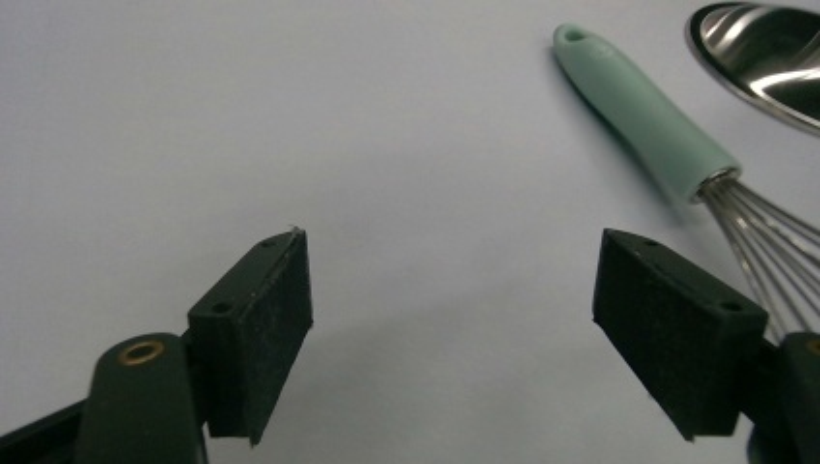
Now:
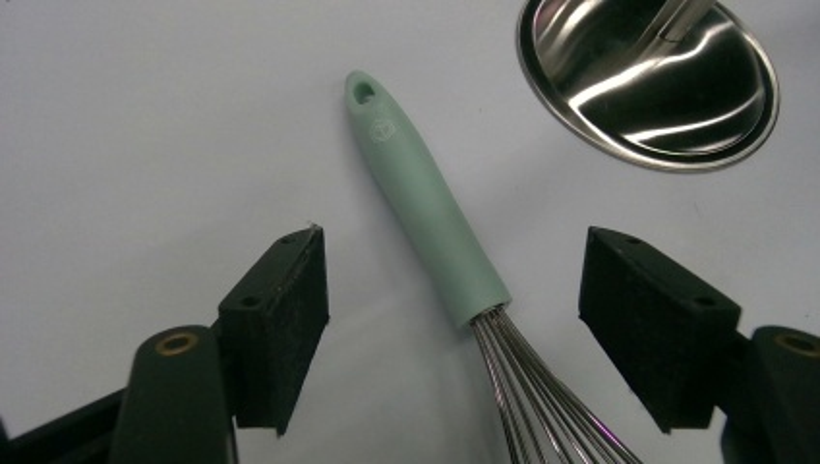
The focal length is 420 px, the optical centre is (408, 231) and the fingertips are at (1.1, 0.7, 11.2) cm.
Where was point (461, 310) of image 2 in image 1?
[682, 183]
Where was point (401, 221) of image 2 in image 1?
[614, 124]
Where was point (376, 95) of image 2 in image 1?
[589, 34]
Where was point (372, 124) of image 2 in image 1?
[589, 50]
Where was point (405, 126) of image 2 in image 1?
[617, 51]
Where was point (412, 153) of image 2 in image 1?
[629, 69]
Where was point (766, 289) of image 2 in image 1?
out of view
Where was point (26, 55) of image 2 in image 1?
out of view
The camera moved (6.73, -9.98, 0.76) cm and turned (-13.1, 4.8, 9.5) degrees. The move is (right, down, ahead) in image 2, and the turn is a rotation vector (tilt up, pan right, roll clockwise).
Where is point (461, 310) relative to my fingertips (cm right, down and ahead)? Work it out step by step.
Same point in image 1: (682, 183)
Lens distortion: small
Corrected for the turn = (682, 183) rotated by (13.1, -4.8, -9.5) degrees = (631, 43)
Parallax in y = 43 − 310 = -267 px
Pixels from centre = 43 − 231 = -188 px
Depth = (focal length × move down − pixels from centre × move ahead) / parallax = (420 × (-9.98) − (-188) × 0.76) / (-267) = (-4191.6 − (-142.88)) / (-267) = -4048.72 / (-267) = 15.2 cm
Right of the camera = (x − centre x) × depth / focal length = (461 − 408) × 15.2 / 420 = 1.9 cm
Down from the camera = (y − centre y) × depth / focal length = (310 − 231) × 15.2 / 420 = 2.9 cm
Offset = (right, down, depth) − fingertips = (1.9, 2.9, 15.2) − (1.1, 0.7, 11.2) = (0.8, 2.2, 4.0) cm
Between the fingers? no
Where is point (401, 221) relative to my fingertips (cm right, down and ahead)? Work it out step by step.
Same point in image 1: (614, 124)
Lens distortion: small
Corrected for the turn = (614, 124) rotated by (13.1, -4.8, -9.5) degrees = (560, -13)
Parallax in y = -13 − 221 = -234 px
Pixels from centre = -13 − 231 = -244 px
Depth = (focal length × move down − pixels from centre × move ahead) / parallax = (420 × (-9.98) − (-244) × 0.76) / (-234) = (-4191.6 − (-185.44)) / (-234) = -4006.16 / (-234) = 17.1 cm
Right of the camera = (x − centre x) × depth / focal length = (401 − 408) × 17.1 / 420 = -0.3 cm
Down from the camera = (y − centre y) × depth / focal length = (221 − 231) × 17.1 / 420 = -0.4 cm
Offset = (right, down, depth) − fingertips = (-0.3, -0.4, 17.1) − (1.1, 0.7, 11.2) = (-1.4, -1.1, 5.9) cm
Between the fingers? no
